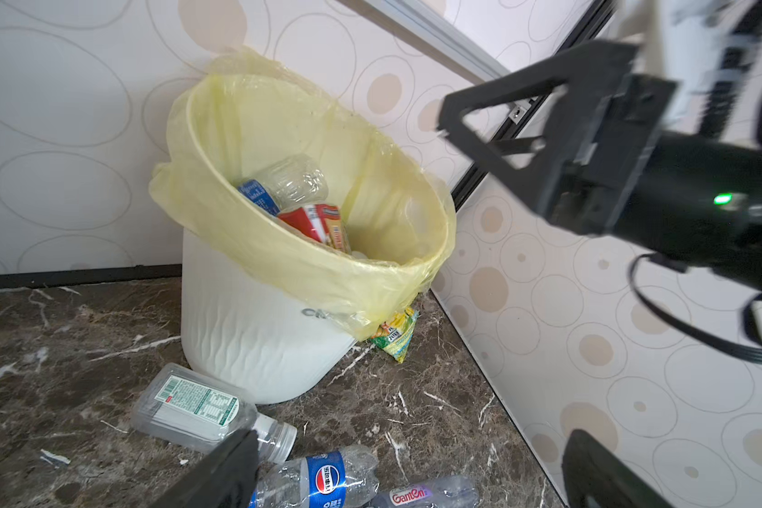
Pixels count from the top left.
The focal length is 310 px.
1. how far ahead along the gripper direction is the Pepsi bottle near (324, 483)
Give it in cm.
15.0 cm ahead.
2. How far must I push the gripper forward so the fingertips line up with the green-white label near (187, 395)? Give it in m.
Approx. 0.176 m.
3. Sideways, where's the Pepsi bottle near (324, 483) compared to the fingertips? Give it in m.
About 0.095 m left, I think.
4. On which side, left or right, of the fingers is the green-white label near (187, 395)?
Hmm, left.
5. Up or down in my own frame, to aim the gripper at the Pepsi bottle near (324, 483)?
You'd move down.
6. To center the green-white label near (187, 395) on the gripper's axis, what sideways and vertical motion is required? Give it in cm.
Move 23.3 cm left and 16.6 cm down.
